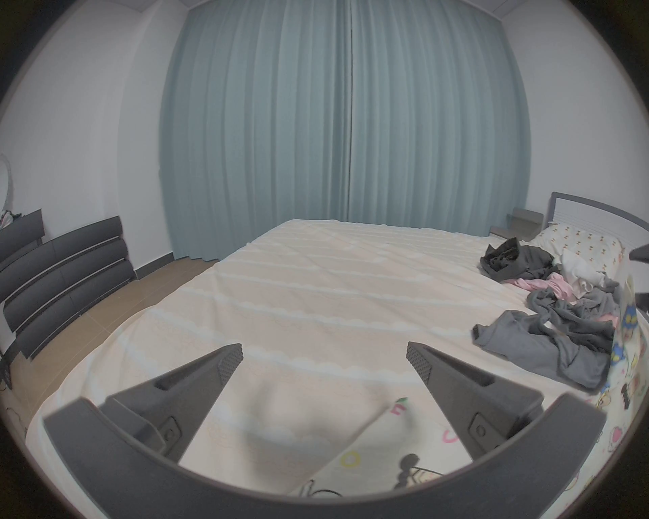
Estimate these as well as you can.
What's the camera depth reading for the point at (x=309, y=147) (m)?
Close to 1.047 m.
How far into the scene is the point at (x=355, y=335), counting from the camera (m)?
0.208 m or so.
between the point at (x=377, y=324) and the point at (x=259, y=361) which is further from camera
The point at (x=377, y=324) is further.
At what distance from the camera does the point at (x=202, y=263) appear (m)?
That's 1.437 m.
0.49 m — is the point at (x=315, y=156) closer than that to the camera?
no
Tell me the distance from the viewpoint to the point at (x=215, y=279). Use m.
Estimated at 0.331 m.
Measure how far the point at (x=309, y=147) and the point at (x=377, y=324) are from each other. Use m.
Straight line: 1.181 m.
